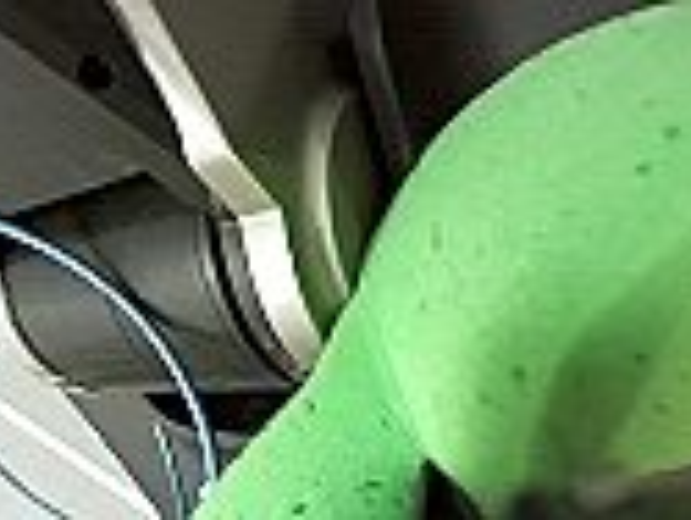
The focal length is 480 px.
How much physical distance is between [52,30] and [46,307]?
0.124 metres

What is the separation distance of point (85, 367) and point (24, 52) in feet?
0.454

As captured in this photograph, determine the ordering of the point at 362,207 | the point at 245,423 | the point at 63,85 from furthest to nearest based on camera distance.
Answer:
the point at 245,423 → the point at 362,207 → the point at 63,85

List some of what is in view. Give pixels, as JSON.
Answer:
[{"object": "sponge", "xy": [594, 279]}]

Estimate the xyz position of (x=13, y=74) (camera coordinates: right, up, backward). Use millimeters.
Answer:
(-78, 44, -119)

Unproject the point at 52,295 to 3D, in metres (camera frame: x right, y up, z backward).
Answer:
(-0.116, -0.014, -0.200)

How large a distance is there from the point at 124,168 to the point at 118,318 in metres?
0.068

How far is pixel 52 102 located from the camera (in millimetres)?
124

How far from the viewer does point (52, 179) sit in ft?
0.508

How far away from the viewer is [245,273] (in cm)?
15.5

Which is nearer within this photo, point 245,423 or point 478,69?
point 478,69

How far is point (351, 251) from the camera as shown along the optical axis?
15.9cm

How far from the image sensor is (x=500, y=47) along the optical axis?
18.3cm

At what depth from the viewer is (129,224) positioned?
0.175m

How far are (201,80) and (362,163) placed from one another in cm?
6.2

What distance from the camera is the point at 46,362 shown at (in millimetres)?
218

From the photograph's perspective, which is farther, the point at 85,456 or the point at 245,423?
the point at 85,456

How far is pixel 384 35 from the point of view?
6.60 inches
